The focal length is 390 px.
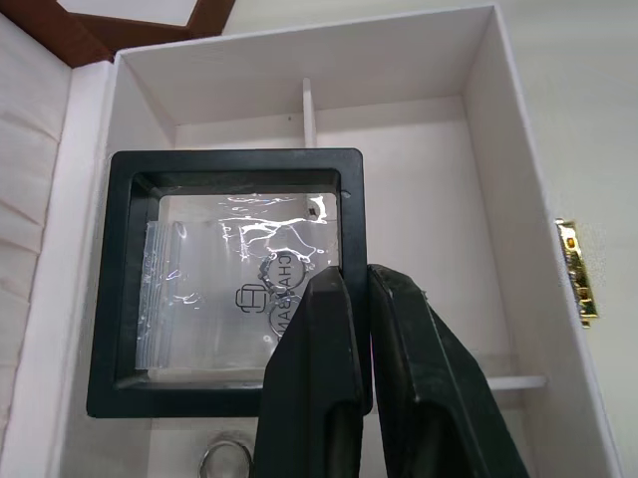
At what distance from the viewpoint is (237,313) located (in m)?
0.103

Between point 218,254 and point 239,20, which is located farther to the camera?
point 239,20

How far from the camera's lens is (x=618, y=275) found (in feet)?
0.546

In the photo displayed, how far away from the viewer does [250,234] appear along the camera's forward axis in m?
0.107

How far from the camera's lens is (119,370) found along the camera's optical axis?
94 mm

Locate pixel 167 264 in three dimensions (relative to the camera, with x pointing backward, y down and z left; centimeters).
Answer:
(-10.5, 0.7, 4.1)

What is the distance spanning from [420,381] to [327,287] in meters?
0.029

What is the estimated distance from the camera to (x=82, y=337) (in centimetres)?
13.1

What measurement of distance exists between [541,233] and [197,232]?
106 millimetres

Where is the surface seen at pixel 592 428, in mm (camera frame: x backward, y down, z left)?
(-106, 52, -74)

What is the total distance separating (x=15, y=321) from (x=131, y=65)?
11.3 centimetres

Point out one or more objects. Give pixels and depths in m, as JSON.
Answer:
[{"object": "black-framed display case", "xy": [224, 280], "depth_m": 0.104}]

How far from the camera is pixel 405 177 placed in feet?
0.613

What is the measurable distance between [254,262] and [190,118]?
0.413ft

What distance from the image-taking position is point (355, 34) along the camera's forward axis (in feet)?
0.524

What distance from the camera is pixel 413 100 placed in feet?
0.637

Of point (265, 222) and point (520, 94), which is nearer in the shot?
point (265, 222)

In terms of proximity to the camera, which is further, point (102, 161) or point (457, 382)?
point (102, 161)
